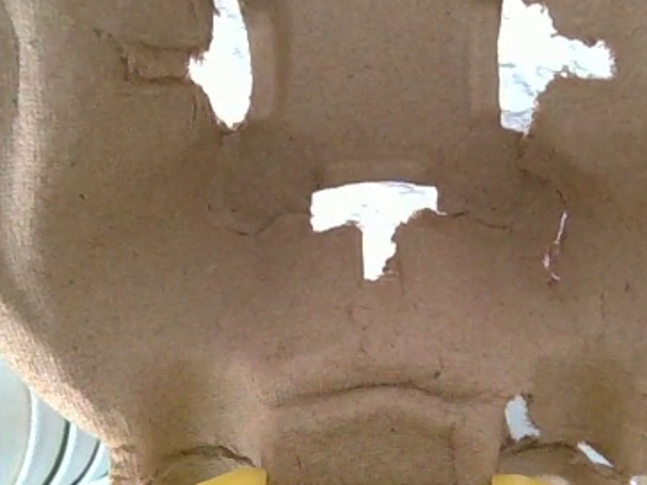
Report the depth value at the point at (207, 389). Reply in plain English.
The z-distance from the camera to the point at (207, 389) is 9.5 centimetres.

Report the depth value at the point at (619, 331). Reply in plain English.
The z-distance from the camera to the point at (619, 331) is 8.9 centimetres.

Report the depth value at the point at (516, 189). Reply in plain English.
The z-distance from the camera to the point at (516, 189) is 9.9 centimetres.

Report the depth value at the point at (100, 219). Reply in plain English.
The z-distance from the camera to the point at (100, 219) is 8.8 centimetres.

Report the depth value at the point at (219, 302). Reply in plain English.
The z-distance from the camera to the point at (219, 302) is 9.8 centimetres.

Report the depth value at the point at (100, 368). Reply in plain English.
The z-distance from the camera to the point at (100, 368) is 8.9 centimetres.

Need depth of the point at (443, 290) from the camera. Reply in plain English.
The point at (443, 290) sits 9.7 centimetres from the camera.

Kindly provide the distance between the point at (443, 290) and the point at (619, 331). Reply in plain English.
The point at (443, 290) and the point at (619, 331) sit about 2.4 centimetres from each other.

